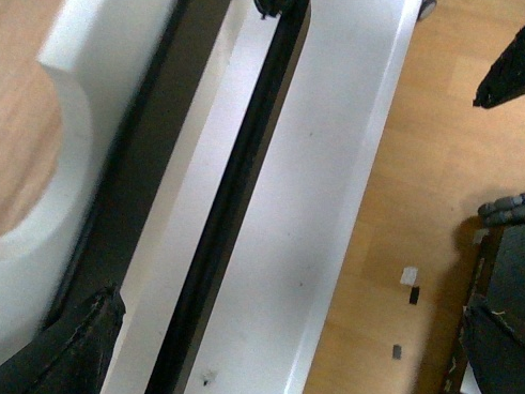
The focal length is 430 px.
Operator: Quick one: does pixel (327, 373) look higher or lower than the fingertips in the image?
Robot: lower
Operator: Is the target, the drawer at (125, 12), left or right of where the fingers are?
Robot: left
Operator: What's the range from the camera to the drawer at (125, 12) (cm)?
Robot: 9.3 cm
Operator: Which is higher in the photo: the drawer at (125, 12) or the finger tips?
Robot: the drawer at (125, 12)
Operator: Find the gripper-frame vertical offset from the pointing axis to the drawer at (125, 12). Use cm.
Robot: 5.8 cm up
